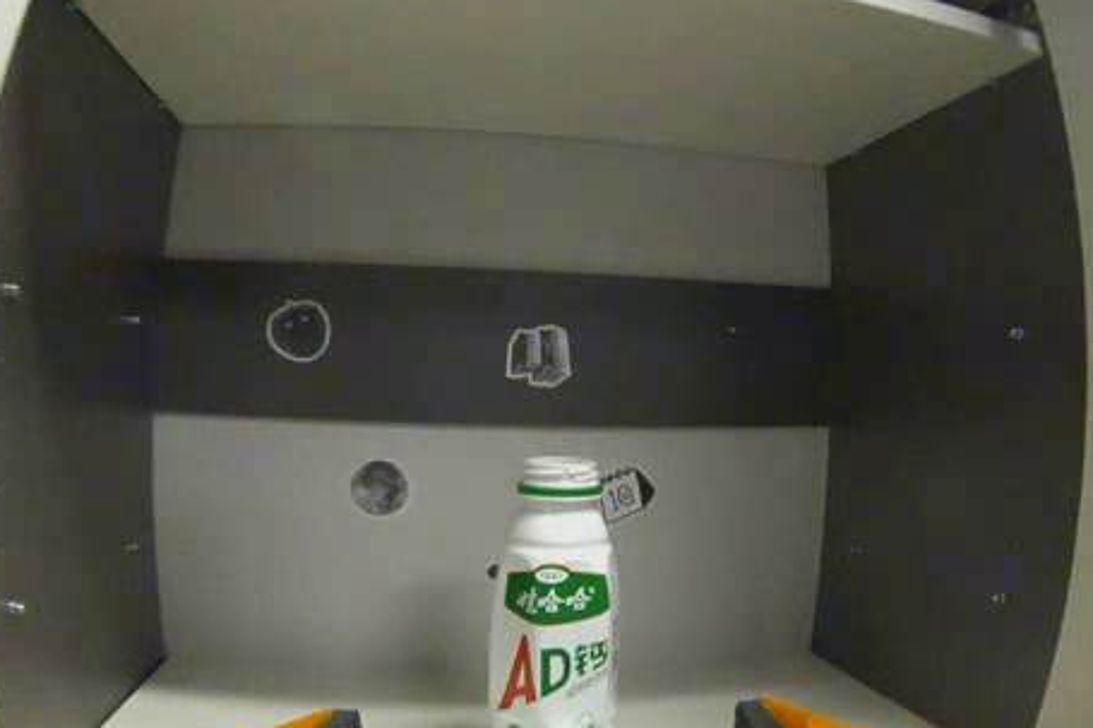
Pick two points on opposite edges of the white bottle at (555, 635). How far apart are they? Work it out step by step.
True span ≈ 6.1 cm
Edge pixels: (488, 634), (616, 636)
Apparent span = √((616 - 488)² + (636 - 634)²) = 128 px
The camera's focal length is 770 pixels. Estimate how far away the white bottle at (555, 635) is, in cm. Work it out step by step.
Distance = focal length × true span / apparent span = 770 × 6.1 / 128 = 36.7 cm
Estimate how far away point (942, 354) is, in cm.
44.3
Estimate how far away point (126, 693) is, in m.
0.41
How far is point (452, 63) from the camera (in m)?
0.42
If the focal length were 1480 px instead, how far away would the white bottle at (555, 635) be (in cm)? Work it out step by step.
Distance = focal length × true span / apparent span = 1480 × 6.1 / 128 = 70.5 cm
